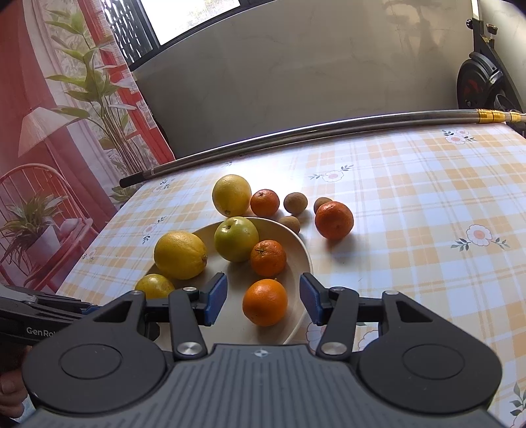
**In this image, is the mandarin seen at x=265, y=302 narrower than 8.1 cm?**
Yes.

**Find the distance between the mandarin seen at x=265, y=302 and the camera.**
7.0 in.

